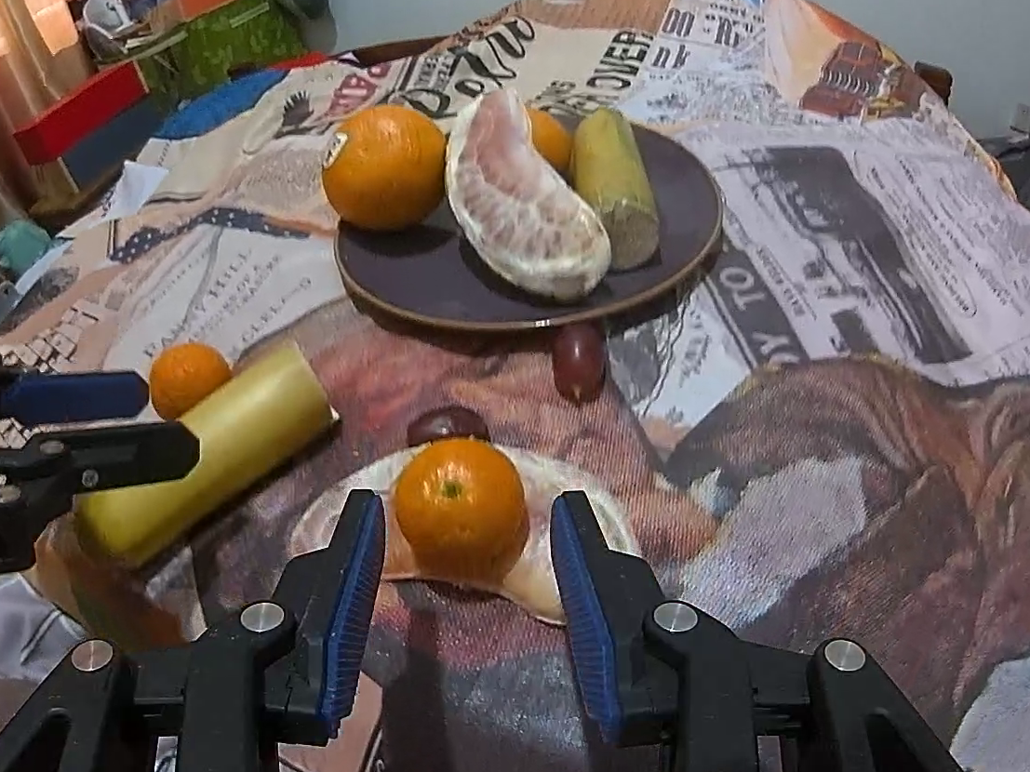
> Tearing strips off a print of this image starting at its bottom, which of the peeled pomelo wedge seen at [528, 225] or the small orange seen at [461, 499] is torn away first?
the small orange
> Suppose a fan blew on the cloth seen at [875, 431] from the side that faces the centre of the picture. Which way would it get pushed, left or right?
right
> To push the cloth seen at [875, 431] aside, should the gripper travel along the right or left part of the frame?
right
